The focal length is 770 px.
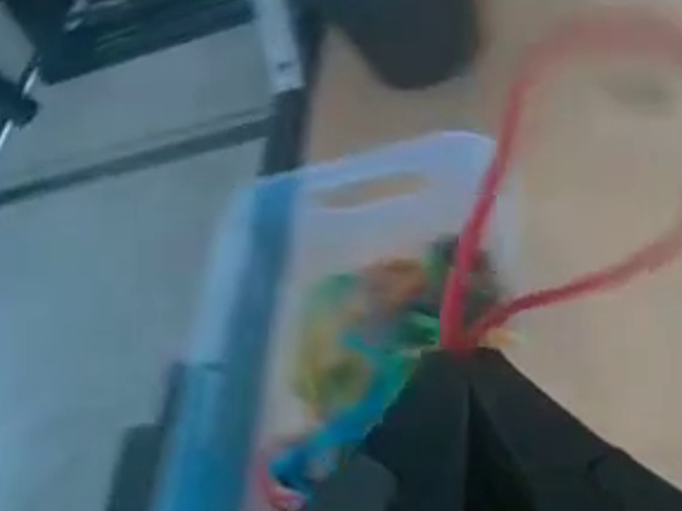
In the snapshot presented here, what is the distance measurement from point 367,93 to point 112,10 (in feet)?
0.952

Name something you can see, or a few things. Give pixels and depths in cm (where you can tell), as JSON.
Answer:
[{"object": "red rubber band", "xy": [633, 117]}, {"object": "bin", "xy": [245, 281], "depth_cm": 45.6}]

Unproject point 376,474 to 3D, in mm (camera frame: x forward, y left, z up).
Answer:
(71, -3, -20)

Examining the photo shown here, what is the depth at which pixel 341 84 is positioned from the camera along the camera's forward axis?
1.821 feet

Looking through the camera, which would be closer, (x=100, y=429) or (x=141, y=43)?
(x=141, y=43)

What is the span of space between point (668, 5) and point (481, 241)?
0.661 ft

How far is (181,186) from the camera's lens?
79.31 inches

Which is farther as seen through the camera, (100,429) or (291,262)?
(100,429)

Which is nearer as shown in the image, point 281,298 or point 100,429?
point 281,298

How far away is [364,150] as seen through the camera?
1.638 feet

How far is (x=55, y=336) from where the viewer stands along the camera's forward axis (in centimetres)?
186.9

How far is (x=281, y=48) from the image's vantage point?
54.0cm

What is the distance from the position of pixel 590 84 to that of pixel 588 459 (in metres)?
0.418

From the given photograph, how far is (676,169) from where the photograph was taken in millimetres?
391

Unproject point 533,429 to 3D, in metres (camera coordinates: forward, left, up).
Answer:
(0.082, -0.021, -0.019)

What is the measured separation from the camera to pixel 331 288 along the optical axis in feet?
1.427

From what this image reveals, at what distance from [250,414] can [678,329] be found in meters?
0.214

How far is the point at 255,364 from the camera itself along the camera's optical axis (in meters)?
0.422
